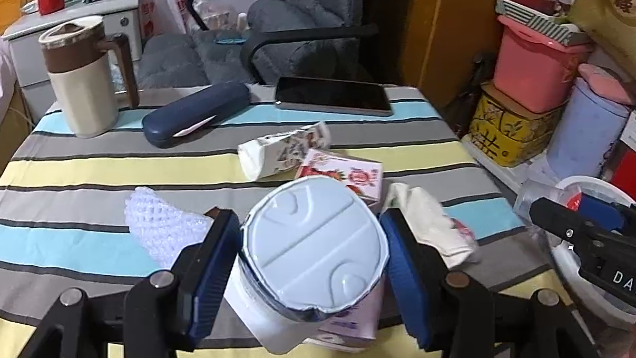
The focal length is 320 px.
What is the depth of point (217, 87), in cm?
40.2
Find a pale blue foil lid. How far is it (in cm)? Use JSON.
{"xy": [313, 254], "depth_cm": 9.8}
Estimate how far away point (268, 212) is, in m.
0.104
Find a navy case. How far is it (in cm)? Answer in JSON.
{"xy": [197, 112], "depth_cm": 36.1}
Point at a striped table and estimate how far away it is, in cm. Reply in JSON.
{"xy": [49, 170], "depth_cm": 28.0}
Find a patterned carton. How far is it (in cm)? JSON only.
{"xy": [284, 149], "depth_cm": 28.5}
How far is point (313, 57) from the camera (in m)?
0.585
